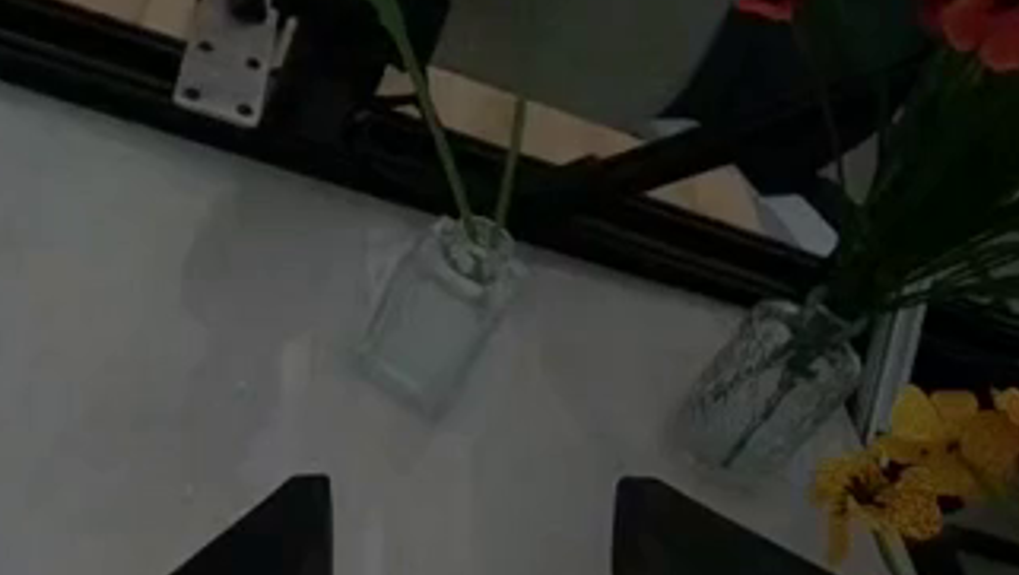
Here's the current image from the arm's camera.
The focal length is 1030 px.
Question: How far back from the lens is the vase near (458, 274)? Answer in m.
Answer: About 0.481 metres from the camera.

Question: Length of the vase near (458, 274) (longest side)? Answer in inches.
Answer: 3.7 inches end to end.

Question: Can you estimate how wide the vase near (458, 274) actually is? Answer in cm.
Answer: Somewhere near 5.5 centimetres.

